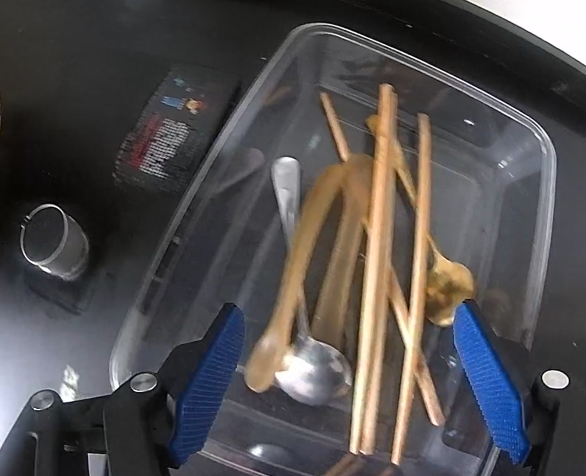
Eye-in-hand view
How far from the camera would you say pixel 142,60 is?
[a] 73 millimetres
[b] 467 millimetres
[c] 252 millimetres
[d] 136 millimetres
[c] 252 millimetres
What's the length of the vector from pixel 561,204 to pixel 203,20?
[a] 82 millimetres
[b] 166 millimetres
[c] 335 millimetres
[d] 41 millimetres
[c] 335 millimetres
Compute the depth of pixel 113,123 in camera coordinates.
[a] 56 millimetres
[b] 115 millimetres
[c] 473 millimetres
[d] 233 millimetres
[d] 233 millimetres
